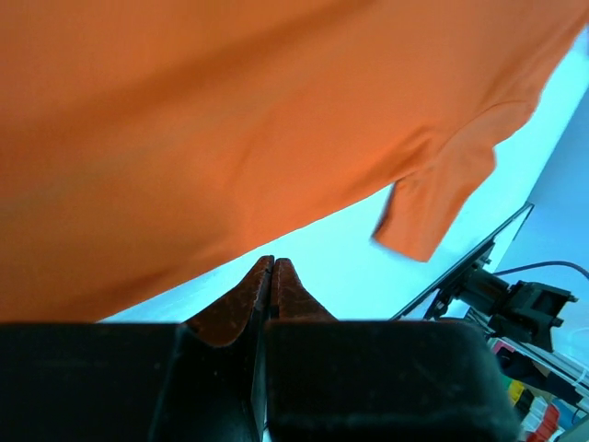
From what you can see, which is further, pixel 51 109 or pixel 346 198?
pixel 346 198

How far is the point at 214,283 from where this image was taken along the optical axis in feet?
0.576

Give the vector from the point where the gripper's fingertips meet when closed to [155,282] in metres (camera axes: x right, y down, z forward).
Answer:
(-0.050, 0.007, 0.002)

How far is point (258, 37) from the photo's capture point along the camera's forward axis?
0.128m

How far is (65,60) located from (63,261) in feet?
0.207

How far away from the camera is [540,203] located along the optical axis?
0.723 m

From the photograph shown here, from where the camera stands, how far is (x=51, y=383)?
3.1cm

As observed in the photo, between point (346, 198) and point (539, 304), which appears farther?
point (539, 304)

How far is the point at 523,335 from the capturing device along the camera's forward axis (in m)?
0.505

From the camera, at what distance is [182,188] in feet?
0.453

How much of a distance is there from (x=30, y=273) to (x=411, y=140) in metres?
0.221

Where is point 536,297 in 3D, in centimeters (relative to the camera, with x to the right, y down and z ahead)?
(35.5, 10.5, 51.0)

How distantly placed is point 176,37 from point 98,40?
2.3 cm

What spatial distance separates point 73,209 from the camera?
114 mm

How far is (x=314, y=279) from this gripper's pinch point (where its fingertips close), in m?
0.101

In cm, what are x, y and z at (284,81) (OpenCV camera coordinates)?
(-0.1, -5.7, 14.4)

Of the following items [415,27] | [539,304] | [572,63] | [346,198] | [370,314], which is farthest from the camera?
[539,304]

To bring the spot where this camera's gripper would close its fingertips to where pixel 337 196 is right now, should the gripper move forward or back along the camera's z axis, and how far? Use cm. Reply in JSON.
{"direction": "forward", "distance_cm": 6.3}

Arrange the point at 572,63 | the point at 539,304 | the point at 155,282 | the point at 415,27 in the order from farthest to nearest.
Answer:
the point at 539,304, the point at 572,63, the point at 415,27, the point at 155,282

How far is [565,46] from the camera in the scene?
337 millimetres

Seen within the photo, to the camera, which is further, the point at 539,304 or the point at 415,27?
the point at 539,304

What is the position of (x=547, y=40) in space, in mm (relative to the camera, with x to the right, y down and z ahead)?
(228, -162, 314)

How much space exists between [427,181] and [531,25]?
15.1cm

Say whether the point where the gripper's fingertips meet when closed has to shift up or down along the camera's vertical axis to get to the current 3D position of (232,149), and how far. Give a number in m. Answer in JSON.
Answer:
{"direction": "up", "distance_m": 0.047}

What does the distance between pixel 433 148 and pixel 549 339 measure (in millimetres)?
401

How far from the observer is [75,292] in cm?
12.8

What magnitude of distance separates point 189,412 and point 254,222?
0.448 feet
